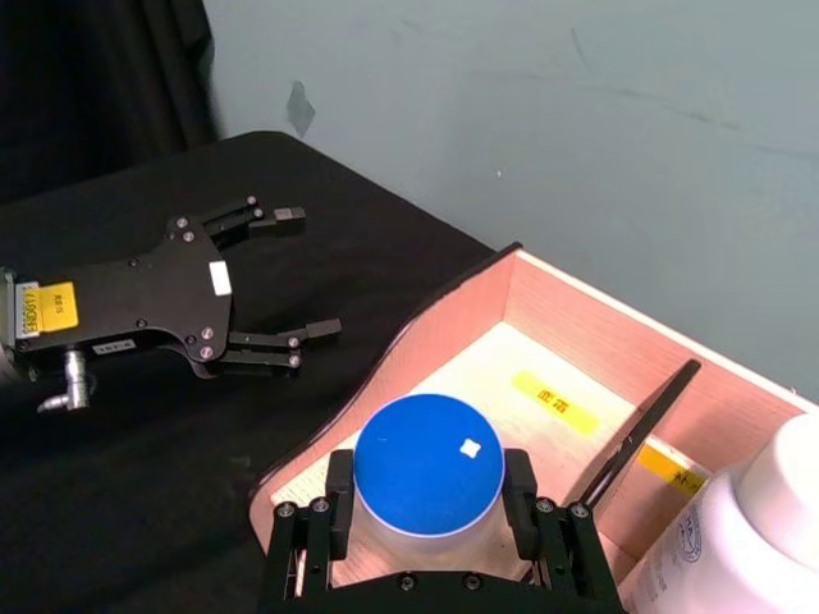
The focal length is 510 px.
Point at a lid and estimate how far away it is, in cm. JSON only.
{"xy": [425, 464], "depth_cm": 15.5}
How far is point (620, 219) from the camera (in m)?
0.411
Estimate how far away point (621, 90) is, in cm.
36.2
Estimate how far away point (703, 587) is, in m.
0.157
